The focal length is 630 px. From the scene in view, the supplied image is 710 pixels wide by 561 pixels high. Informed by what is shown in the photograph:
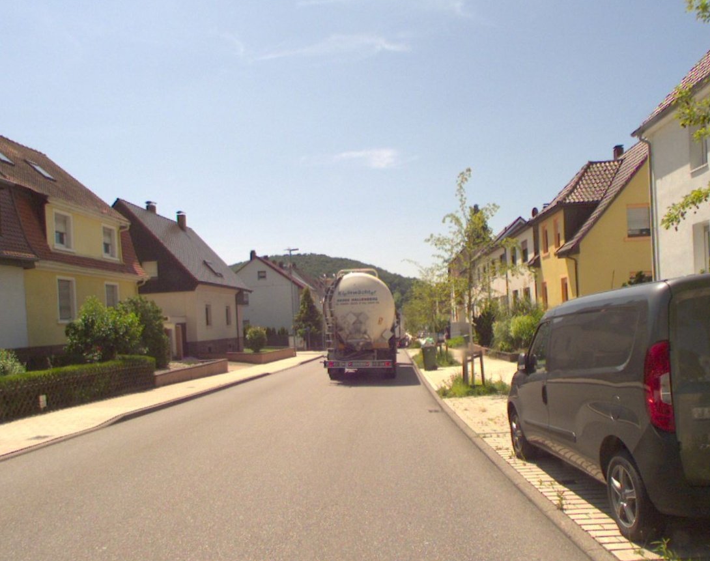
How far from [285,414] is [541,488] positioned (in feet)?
25.2

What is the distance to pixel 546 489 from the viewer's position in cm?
594

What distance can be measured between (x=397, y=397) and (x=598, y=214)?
15.5 m

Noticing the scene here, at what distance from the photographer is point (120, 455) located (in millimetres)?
8577

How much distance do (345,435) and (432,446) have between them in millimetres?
1760

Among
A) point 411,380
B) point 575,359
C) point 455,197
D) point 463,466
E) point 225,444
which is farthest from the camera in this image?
point 411,380

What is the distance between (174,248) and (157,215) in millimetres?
5040

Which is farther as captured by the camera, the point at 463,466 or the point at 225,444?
the point at 225,444

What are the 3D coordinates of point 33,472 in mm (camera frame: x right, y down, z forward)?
(-3991, 2354, 7514)

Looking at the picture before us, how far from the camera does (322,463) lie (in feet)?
24.9

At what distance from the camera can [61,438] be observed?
33.2 feet

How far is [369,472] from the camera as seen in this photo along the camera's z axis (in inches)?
278

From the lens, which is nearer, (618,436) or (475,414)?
(618,436)

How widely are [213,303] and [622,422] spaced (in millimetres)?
37183

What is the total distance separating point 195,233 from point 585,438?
153 feet

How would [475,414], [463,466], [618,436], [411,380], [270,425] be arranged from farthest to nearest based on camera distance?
[411,380] > [475,414] > [270,425] > [463,466] > [618,436]

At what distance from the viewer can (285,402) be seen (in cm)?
1544

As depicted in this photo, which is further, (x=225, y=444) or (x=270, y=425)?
(x=270, y=425)

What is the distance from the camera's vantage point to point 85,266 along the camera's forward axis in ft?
78.0

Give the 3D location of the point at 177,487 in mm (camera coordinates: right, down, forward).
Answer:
(-1901, 2187, 6498)

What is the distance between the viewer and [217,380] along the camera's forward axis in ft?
74.0

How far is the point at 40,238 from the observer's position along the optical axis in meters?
21.8

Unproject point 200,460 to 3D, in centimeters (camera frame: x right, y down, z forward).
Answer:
(-204, 236, 809)
